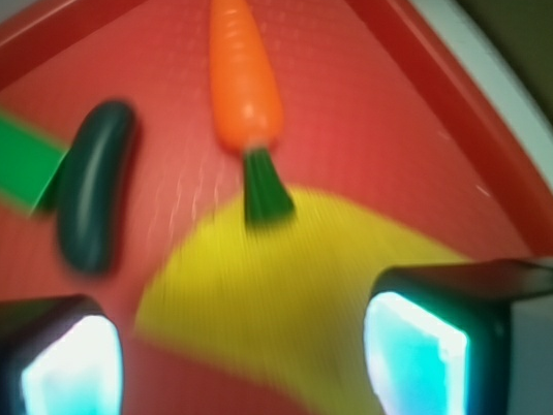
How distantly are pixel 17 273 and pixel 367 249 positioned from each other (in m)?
0.147

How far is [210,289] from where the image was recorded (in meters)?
0.131

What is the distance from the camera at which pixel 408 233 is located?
0.482 feet

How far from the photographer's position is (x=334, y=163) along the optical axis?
16.1cm

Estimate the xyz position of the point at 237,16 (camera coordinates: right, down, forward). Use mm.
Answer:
(-16, -82, 140)

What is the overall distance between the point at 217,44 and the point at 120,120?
2.03 inches

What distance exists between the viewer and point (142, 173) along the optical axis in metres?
0.145

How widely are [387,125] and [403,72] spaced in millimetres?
30

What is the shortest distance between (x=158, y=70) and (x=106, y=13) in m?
0.038

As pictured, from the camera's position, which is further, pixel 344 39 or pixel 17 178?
pixel 344 39

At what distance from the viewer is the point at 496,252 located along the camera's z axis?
0.559ft

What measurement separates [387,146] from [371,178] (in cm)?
1.8

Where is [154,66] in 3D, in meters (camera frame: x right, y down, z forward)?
(-0.056, -0.066, 0.152)

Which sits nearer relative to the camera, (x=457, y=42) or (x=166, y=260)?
(x=166, y=260)

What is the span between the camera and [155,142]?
148mm

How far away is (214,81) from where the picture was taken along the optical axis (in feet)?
0.452

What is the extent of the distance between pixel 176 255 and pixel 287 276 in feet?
0.151

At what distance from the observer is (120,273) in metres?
0.140

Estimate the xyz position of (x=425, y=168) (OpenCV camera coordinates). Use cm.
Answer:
(7.2, -1.9, 16.8)

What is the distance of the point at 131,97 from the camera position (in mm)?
148

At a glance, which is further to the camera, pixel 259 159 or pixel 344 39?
pixel 344 39
